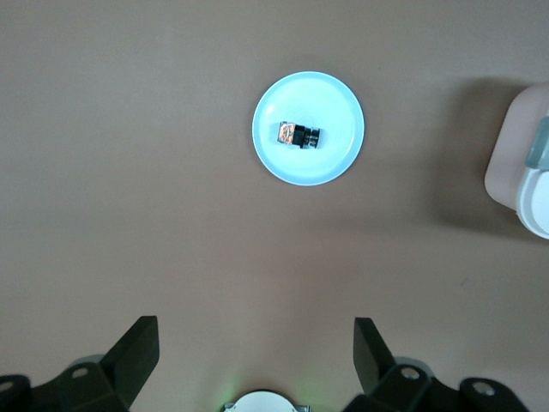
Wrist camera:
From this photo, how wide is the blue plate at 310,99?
18.6 cm
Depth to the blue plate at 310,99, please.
55.3 cm
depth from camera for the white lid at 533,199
43.0 cm
